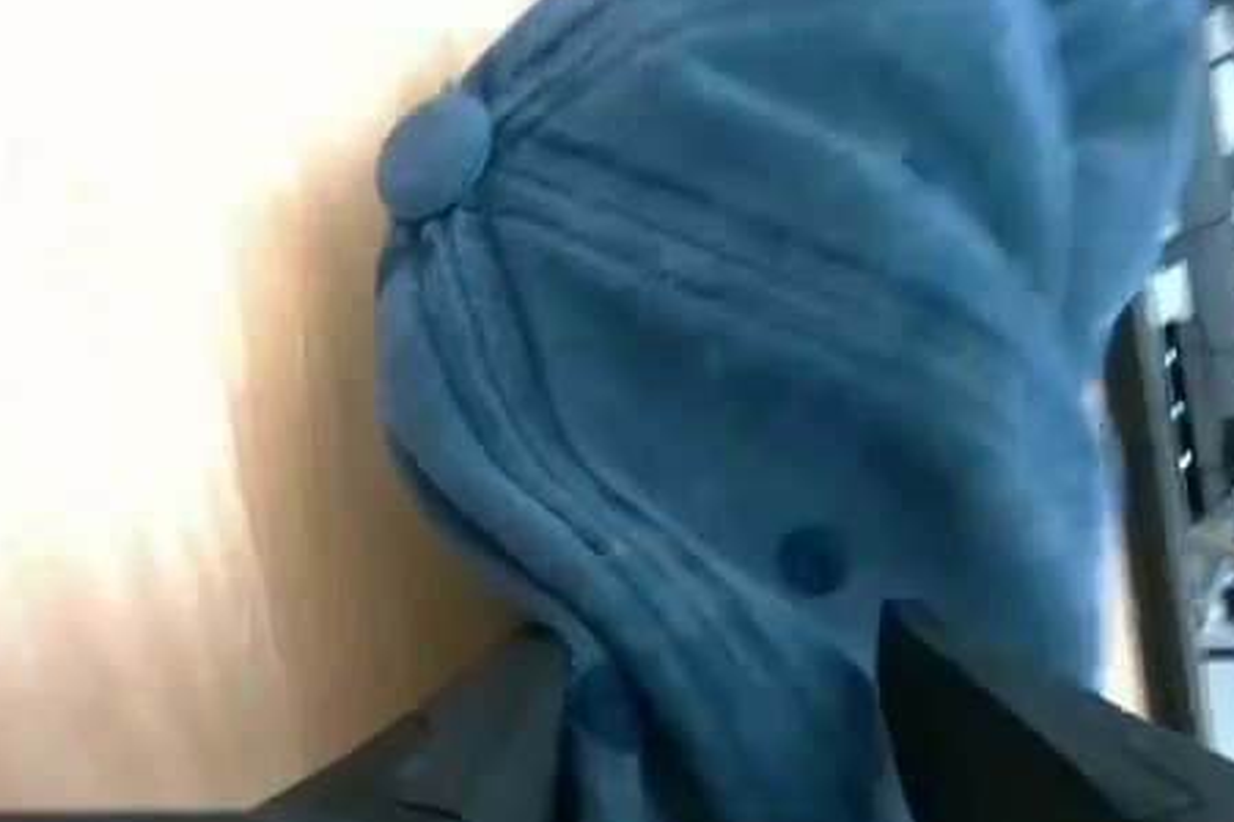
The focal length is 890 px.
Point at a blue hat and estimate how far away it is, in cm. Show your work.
Pixel: (781, 204)
Edges: (408, 478), (1103, 478)
Apparent size = 1103 − 408 = 695 px
True size ≈ 8.1 cm
Depth = focal length × true size / apparent size = 890 × 8.1 / 695 = 10.4 cm
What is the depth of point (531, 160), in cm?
9.7
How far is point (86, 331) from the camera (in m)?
0.100
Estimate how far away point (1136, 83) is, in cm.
12.0
